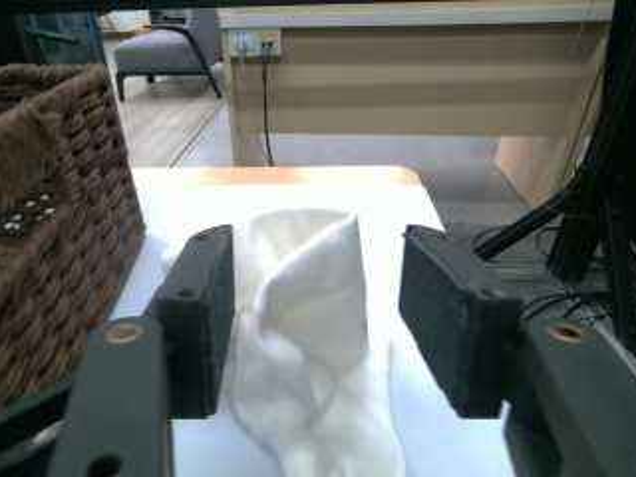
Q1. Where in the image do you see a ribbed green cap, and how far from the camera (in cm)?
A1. No ribbed green cap in this image.

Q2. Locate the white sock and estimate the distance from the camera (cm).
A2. (309,318), 16.7cm

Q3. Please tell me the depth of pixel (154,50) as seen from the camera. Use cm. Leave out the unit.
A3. 301.7

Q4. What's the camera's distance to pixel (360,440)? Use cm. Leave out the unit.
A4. 16.8

